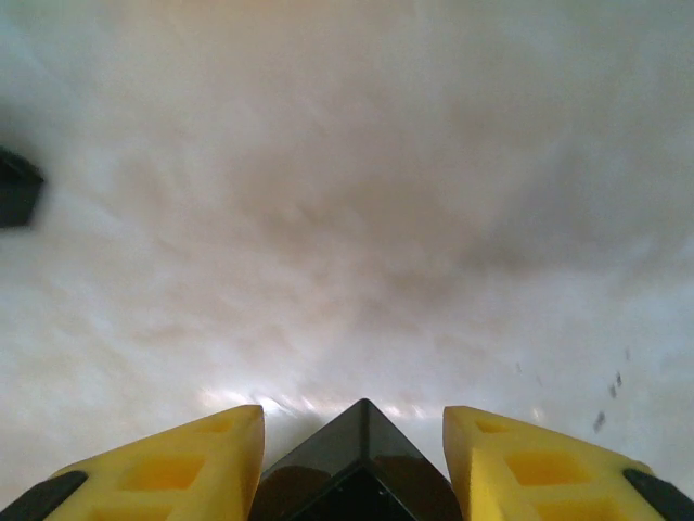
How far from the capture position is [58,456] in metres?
0.175

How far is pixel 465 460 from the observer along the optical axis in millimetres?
71

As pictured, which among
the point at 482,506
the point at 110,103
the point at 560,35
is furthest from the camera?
the point at 110,103

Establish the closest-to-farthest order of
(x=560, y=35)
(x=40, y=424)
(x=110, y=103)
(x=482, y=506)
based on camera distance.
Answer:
(x=482, y=506), (x=560, y=35), (x=110, y=103), (x=40, y=424)

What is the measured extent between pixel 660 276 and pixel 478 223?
2.29 inches

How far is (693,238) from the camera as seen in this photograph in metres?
0.127

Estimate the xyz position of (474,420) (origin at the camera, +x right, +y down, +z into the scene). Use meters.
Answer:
(0.024, 0.030, 0.081)

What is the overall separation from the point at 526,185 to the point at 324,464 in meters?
0.099

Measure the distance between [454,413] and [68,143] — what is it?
15.2 cm

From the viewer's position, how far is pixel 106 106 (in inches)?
5.61

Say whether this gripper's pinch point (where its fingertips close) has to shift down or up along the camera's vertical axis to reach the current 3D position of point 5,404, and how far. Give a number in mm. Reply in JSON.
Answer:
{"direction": "down", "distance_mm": 22}

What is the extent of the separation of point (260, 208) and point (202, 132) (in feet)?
0.103

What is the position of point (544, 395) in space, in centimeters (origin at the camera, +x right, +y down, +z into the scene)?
(6.7, 4.4, 14.3)

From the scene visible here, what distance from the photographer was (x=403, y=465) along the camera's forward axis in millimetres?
86

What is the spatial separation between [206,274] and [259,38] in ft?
0.259

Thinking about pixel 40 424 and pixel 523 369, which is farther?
pixel 40 424

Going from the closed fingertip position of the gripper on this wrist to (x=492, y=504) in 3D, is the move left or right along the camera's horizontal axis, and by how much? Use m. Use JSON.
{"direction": "right", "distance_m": 0.020}

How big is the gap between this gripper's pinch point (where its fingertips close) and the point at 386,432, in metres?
0.009

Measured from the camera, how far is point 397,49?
127 millimetres

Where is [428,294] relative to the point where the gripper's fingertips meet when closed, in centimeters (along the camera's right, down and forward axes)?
(2.6, -2.6, 4.8)

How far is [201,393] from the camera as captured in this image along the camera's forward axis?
16.0 cm

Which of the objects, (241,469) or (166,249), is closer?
(241,469)

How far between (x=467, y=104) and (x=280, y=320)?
0.305ft

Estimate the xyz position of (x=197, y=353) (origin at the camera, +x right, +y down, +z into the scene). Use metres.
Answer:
(-0.055, 0.032, 0.157)

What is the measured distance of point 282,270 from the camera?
14.6 centimetres

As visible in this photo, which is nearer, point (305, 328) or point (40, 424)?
point (305, 328)

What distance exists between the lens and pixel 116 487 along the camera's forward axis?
0.060 m
